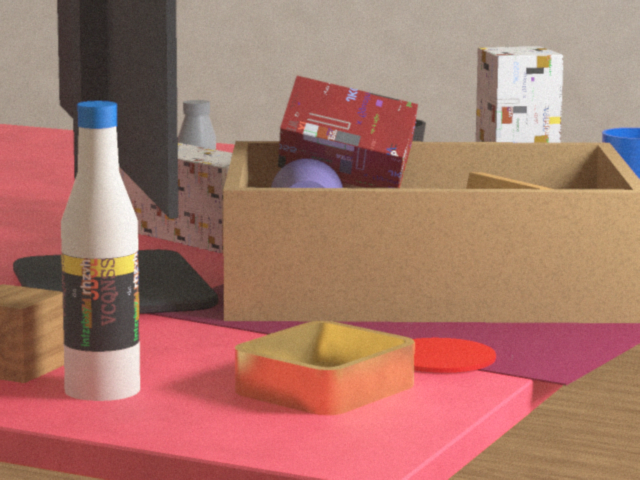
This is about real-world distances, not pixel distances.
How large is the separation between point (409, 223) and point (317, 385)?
0.961 feet

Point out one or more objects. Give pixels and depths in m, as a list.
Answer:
- cube (30, 332): 1.627 m
- tray (324, 384): 1.542 m

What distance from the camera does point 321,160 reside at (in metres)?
1.977

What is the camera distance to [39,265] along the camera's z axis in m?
1.979

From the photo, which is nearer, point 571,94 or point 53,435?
point 53,435

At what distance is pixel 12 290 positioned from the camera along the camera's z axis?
1673 millimetres

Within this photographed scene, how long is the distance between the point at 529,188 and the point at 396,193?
13.4cm

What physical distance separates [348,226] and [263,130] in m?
3.331

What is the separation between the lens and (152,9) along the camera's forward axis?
163.9cm

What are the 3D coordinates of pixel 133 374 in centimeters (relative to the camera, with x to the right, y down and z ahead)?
(-14.8, 10.7, 159.3)

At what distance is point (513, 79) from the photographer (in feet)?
6.806

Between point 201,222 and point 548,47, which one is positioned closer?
point 201,222

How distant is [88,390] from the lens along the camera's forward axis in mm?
1580

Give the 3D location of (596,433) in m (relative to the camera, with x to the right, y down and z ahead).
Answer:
(0.521, 0.364, 3.785)

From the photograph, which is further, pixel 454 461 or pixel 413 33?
pixel 413 33

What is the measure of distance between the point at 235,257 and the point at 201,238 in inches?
12.04

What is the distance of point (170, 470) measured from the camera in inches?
57.33

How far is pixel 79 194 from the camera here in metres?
1.559
